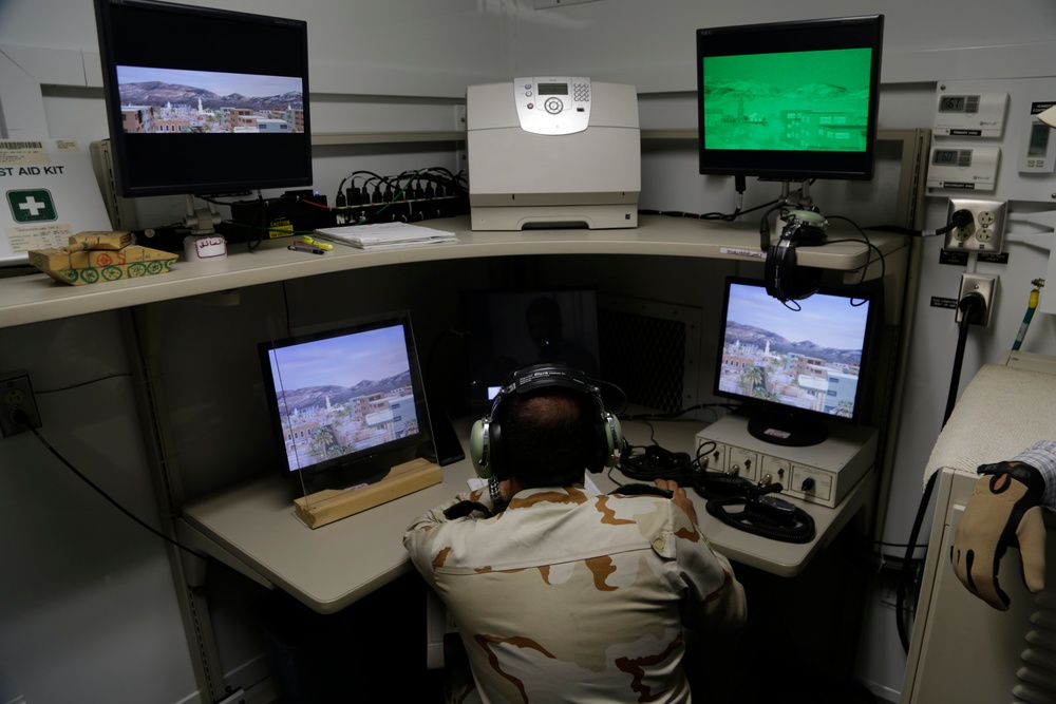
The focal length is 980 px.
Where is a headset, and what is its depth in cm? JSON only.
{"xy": [533, 384], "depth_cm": 168.0}
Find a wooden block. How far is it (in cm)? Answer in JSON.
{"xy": [365, 495], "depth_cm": 202.2}
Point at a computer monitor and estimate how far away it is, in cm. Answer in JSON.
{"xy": [790, 97], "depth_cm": 197.7}
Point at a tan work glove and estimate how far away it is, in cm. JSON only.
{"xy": [1000, 531], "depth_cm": 143.6}
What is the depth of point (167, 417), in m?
2.050
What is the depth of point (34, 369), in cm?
188.5
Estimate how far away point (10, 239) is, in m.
1.727
